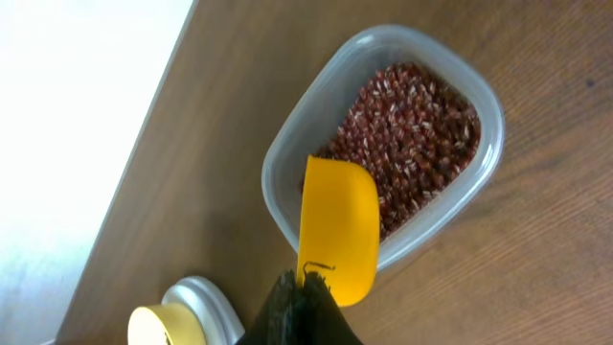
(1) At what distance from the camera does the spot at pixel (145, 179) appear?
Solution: 0.530 metres
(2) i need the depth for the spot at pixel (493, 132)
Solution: 0.152 metres
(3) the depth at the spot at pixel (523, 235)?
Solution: 0.207 metres
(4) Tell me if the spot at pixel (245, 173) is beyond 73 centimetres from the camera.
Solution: nope
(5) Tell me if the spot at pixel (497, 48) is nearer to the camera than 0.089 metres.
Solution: nope
